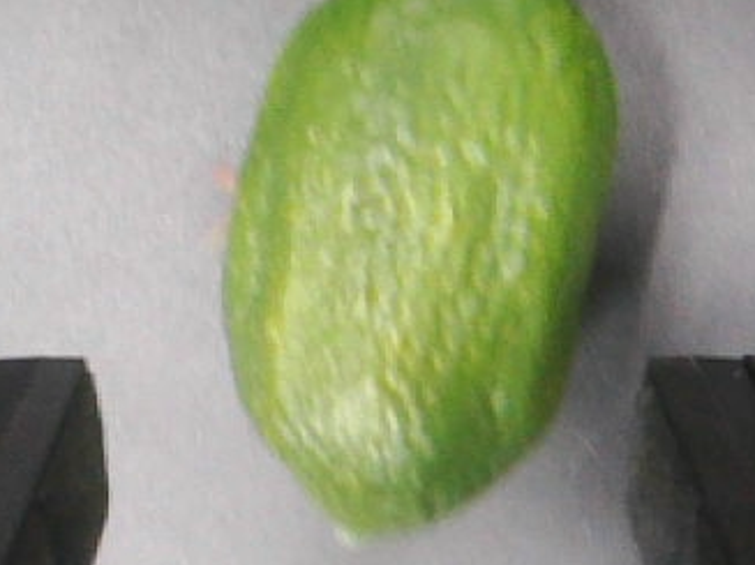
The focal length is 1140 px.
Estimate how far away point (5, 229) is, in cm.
19.6
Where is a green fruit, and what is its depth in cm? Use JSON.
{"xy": [430, 164], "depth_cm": 13.7}
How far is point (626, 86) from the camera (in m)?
0.179
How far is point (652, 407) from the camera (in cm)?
11.7
